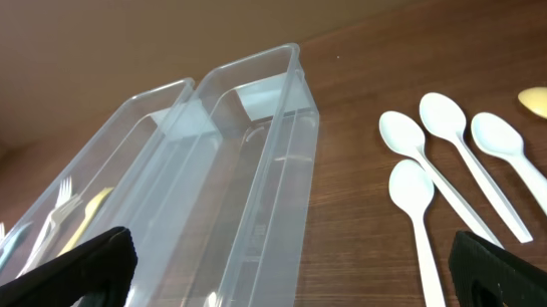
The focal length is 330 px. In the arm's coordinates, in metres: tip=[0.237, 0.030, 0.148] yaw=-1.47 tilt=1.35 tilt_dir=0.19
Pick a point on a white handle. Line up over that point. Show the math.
White handle: pixel (432, 288)
Spot straight below the gripper: below the picture
Gap right in the picture ~ 0.034 m
Gap up in the picture ~ 0.052 m
Picture right, in the arm's axes = (cos(yaw), sin(yaw)) = (cos(-1.47), sin(-1.47)) = (0.101, -0.995)
Picture up, in the arm's axes = (-sin(yaw), cos(yaw)) = (0.995, 0.101)
Move = gap right * picture right + gap up * picture up = 0.034 * (0.101, -0.995) + 0.052 * (0.995, 0.101) = (0.055, -0.029) m
Goal = tip + move = (0.237, 0.030) + (0.055, -0.029) = (0.292, 0.001) m
Distance to move = sqrt(0.055**2 + (-0.029)**2) = 0.062 m
Lined up already (within 0.02 m)? 0.062 >= 0.02, so no
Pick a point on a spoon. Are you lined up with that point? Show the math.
Spoon: pixel (499, 140)
Spot straight below the gripper: below the picture
Gap right in the picture ~ 0.127 m
Gap up in the picture ~ 0.159 m
Picture right, in the arm's axes = (cos(yaw), sin(yaw)) = (cos(-1.47), sin(-1.47)) = (0.101, -0.995)
Picture up, in the arm's axes = (-sin(yaw), cos(yaw)) = (0.995, 0.101)
Move = gap right * picture right + gap up * picture up = 0.127 * (0.101, -0.995) + 0.159 * (0.995, 0.101) = (0.171, -0.110) m
Goal = tip + move = (0.237, 0.030) + (0.171, -0.110) = (0.408, -0.080) m
Distance to move = sqrt(0.171**2 + (-0.110)**2) = 0.203 m
Lined up (within 0.02 m)? 0.203 >= 0.02, so no
